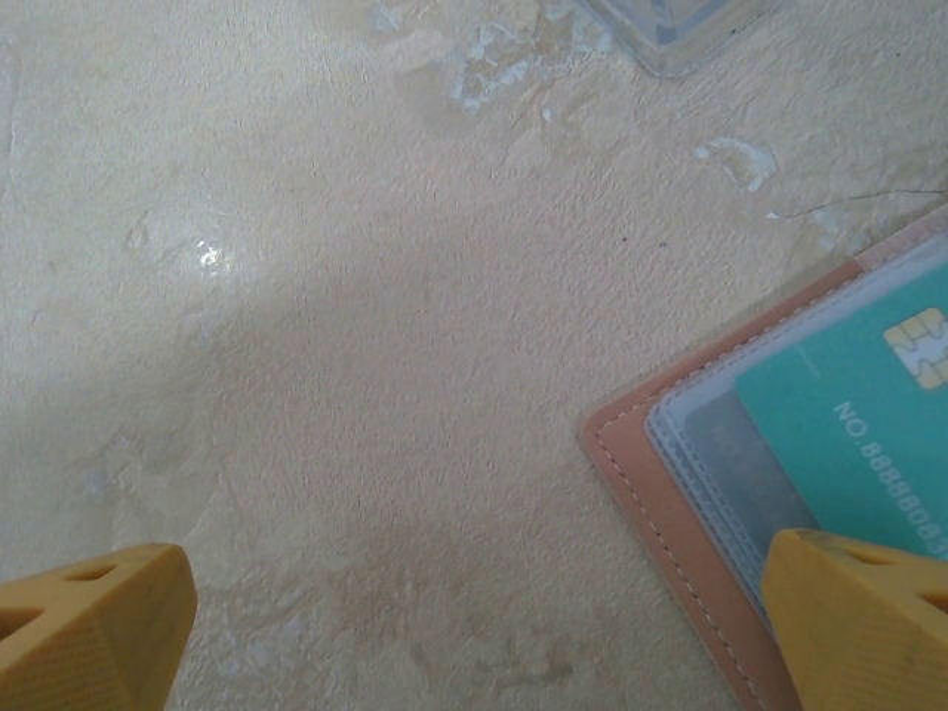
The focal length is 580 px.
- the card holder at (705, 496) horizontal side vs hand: right
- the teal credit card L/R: right
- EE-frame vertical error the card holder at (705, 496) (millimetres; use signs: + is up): 3
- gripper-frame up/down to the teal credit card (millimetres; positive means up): 22
